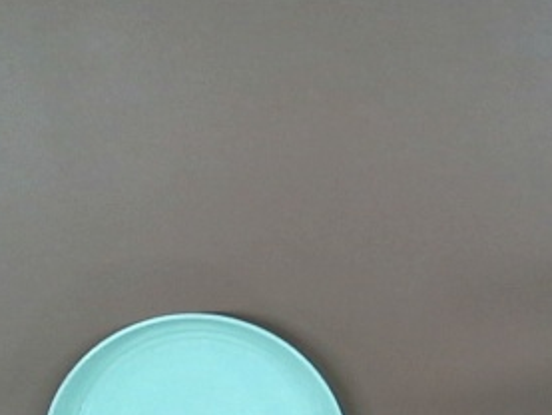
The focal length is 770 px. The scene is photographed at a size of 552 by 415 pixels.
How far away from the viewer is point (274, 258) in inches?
19.63

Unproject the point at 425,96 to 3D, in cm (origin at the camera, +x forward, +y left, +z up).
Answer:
(49.1, -9.4, 6.8)

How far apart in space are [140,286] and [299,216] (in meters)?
0.112

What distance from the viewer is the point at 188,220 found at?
19.63 inches

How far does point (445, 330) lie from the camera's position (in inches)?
19.64

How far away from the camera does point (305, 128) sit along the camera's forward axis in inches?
19.42

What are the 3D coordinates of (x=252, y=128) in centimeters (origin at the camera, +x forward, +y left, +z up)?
(49.4, 1.4, 4.8)

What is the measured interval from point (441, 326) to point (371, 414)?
7.5 cm

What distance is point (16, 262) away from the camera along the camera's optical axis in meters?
0.502

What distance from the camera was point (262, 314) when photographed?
0.501m

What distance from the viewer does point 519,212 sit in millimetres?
493

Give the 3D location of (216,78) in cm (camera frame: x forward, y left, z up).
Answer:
(49.3, 3.6, 7.8)

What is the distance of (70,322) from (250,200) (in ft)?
0.464

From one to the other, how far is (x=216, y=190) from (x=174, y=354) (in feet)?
0.358

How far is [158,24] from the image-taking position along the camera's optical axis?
1.613ft

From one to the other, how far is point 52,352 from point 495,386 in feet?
0.966

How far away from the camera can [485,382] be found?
0.500 m

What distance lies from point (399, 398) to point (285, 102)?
8.10 inches
